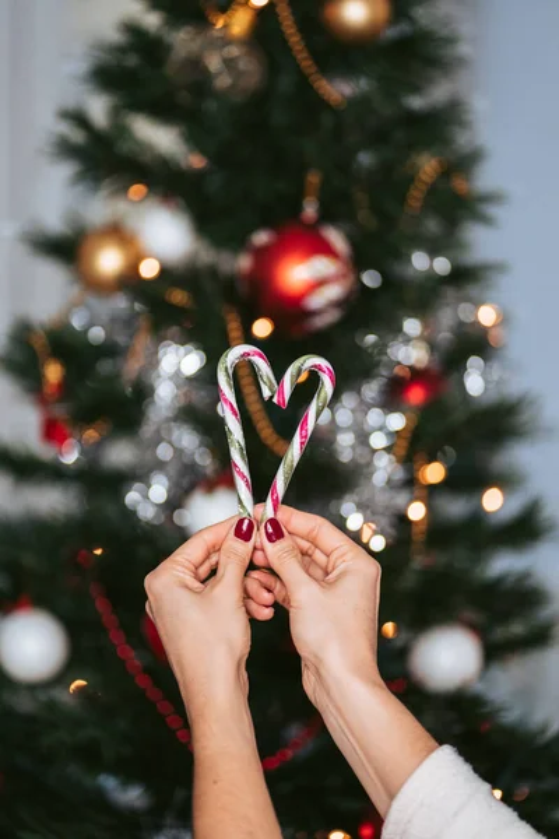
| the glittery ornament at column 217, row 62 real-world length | 8.6 centimetres |
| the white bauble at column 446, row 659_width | 6.8 centimetres |
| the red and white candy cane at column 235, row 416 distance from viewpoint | 88.8 centimetres |
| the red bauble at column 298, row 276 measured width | 9.7 centimetres |
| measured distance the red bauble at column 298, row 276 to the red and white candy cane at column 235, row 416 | 27.0 centimetres |
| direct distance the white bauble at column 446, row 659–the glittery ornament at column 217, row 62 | 57.3 centimetres |
